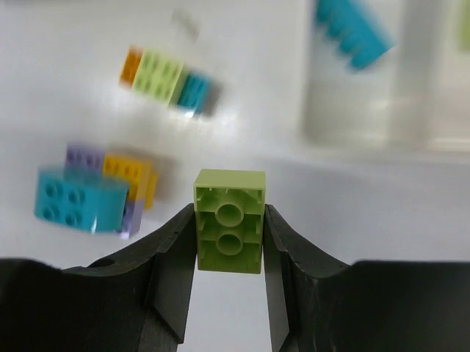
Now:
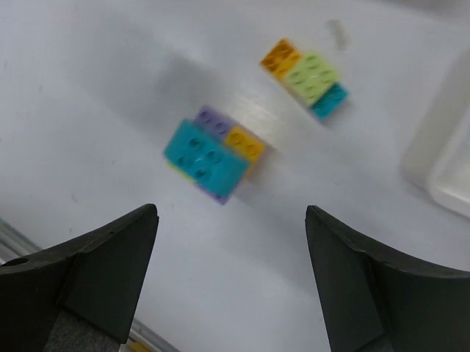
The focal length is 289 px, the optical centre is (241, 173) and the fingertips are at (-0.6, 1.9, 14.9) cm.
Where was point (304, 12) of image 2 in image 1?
[145, 13]
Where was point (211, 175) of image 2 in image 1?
[82, 216]
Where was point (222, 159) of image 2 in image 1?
[86, 195]
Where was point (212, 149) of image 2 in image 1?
[69, 189]
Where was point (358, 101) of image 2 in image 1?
[230, 82]
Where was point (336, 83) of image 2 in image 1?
[188, 73]
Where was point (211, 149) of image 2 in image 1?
[69, 189]
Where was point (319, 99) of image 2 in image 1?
[179, 95]
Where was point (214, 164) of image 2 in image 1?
[81, 203]
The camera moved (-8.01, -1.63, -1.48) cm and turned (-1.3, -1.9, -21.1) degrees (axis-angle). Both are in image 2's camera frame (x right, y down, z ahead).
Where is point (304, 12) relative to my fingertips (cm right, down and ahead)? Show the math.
Same point in image 1: (145, 13)
Lens distortion: small
Corrected for the turn = (145, 13) rotated by (1.3, 1.9, 21.1) degrees = (219, -17)
Parallax in x = 219 - 304 = -85 px
Pixels from centre = 219 - 241 = -22 px
Depth = (focal length * move right - pixels from centre * move ahead) / parallax = (289 * (-8.01) - (-22) * (-1.48)) / (-85) = (-2314.89 - 32.56) / (-85) = -2347.45 / (-85) = 27.6 cm
Right of the camera ≈ 6.0 cm
Down from the camera ≈ -15.7 cm
Offset = (right, down, depth) - fingertips = (6.0, -15.7, 27.6) - (-0.6, 1.9, 14.9) = (6.6, -17.6, 12.7) cm
Between the fingers? no
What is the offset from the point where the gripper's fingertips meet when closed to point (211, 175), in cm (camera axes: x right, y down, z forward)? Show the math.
Same point in image 1: (82, 216)
Lens distortion: small
Corrected for the turn = (82, 216) rotated by (1.3, 1.9, 21.1) degrees = (91, 152)
Parallax in x = 91 - 211 = -120 px
Pixels from centre = 91 - 241 = -150 px
Depth = (focal length * move right - pixels from centre * move ahead) / parallax = (289 * (-8.01) - (-150) * (-1.48)) / (-120) = (-2314.89 - 222) / (-120) = -2536.89 / (-120) = 21.1 cm
Right of the camera = (x - centre x) * depth / focal length = (211 - 241) * 21.1 / 289 = -2.2 cm
Down from the camera = (y - centre y) * depth / focal length = (175 - 173) * 21.1 / 289 = 0.1 cm
Offset = (right, down, depth) - fingertips = (-2.2, 0.1, 21.1) - (-0.6, 1.9, 14.9) = (-1.6, -1.8, 6.2) cm
Between the fingers? no
